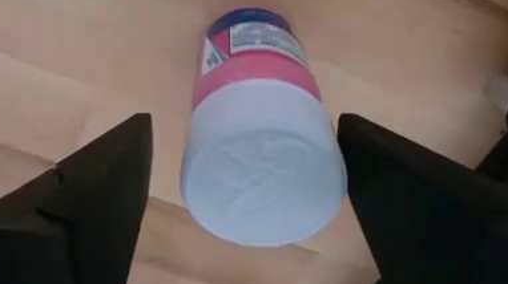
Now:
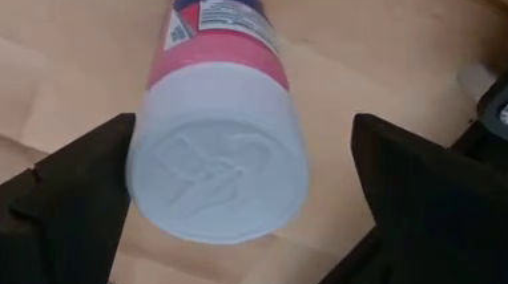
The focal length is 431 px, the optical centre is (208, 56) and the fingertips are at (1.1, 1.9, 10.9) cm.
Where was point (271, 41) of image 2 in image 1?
[301, 57]
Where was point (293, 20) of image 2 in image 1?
[322, 41]
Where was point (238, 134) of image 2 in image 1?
[277, 141]
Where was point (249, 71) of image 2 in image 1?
[282, 84]
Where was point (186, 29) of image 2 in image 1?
[220, 54]
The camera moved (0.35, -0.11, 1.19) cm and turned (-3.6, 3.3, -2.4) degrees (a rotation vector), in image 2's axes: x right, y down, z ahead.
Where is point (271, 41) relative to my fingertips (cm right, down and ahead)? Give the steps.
Match in image 1: (301, 57)
Lens distortion: small
Without the rotation = (301, 57) rotated by (3.6, -3.3, 2.4) degrees = (276, 33)
Parallax in y = 33 - 41 = -8 px, too small to triangulate
Depth by eye ~ 11.4 cm
Right of the camera = (x - centre x) * depth / focal length = (271 - 208) * 11.4 / 431 = 1.7 cm
Down from the camera = (y - centre y) * depth / focal length = (41 - 56) * 11.4 / 431 = -0.4 cm
Offset = (right, down, depth) - fingertips = (1.7, -0.4, 11.4) - (1.1, 1.9, 10.9) = (0.6, -2.3, 0.5) cm
Would the fingertips close on that exact spot? no
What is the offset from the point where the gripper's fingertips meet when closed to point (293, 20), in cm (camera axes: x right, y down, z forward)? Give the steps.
Match in image 1: (322, 41)
Lens distortion: small
Without the rotation = (322, 41) rotated by (3.6, -3.3, 2.4) degrees = (297, 18)
Parallax in x = 297 - 293 = 4 px, too small to triangulate
Depth by eye ~ 15.3 cm
Right of the camera = (x - centre x) * depth / focal length = (293 - 208) * 15.3 / 431 = 3.0 cm
Down from the camera = (y - centre y) * depth / focal length = (20 - 56) * 15.3 / 431 = -1.3 cm
Offset = (right, down, depth) - fingertips = (3.0, -1.3, 15.3) - (1.1, 1.9, 10.9) = (1.9, -3.2, 4.4) cm
Would the fingertips close on that exact spot? no
